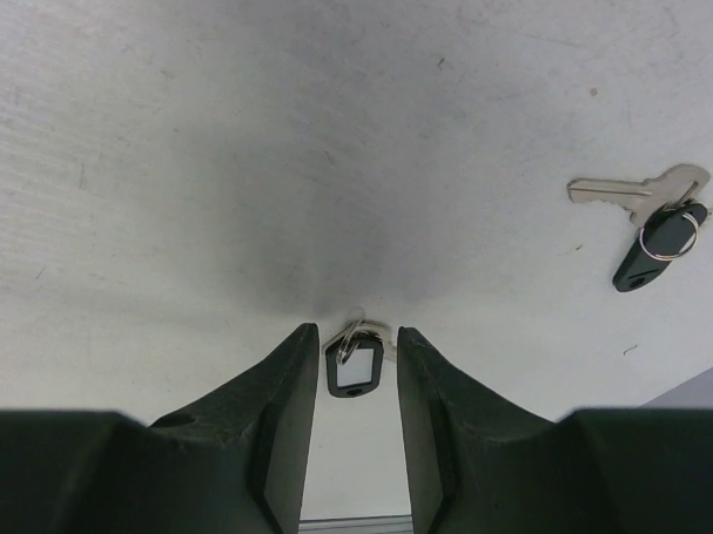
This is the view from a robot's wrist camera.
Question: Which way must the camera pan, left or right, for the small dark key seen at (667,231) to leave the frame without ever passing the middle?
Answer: Left.

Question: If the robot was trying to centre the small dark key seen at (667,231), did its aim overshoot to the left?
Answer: Yes.

